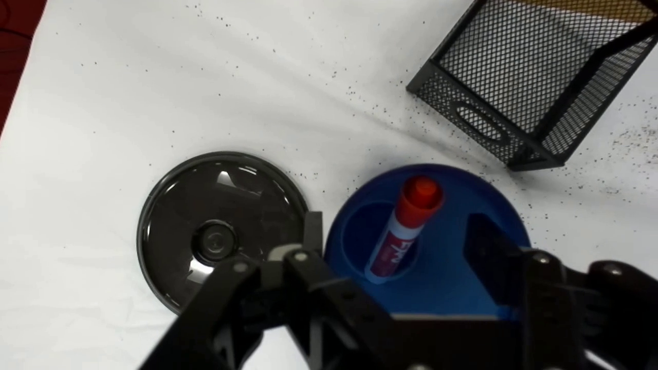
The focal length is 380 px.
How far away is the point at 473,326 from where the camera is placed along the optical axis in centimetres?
9.4

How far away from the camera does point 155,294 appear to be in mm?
258

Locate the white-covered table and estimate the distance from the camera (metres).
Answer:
[93,190], 0.265 metres

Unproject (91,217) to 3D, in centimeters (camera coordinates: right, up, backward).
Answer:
(-16.7, -2.1, -26.5)

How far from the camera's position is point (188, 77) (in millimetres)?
266

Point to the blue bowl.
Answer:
(452, 291)

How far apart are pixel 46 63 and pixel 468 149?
30.4 cm

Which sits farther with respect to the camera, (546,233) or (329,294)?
(546,233)

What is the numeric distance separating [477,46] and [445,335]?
9.50 inches

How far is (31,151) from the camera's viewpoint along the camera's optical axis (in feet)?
0.870

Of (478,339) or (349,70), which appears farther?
(349,70)

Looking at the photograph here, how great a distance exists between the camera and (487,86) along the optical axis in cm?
27.1

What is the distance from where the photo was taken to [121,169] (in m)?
0.265

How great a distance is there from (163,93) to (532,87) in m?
0.263

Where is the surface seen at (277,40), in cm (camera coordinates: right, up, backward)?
(-3.7, 10.4, -26.7)

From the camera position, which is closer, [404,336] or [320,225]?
[404,336]

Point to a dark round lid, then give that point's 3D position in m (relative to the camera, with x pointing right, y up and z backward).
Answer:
(175, 232), at (-0.106, -0.031, -0.259)

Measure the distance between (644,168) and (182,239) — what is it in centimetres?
33.1

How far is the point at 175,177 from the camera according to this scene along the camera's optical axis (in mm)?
256

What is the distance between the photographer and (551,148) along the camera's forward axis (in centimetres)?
24.2

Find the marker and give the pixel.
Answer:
(404,234)
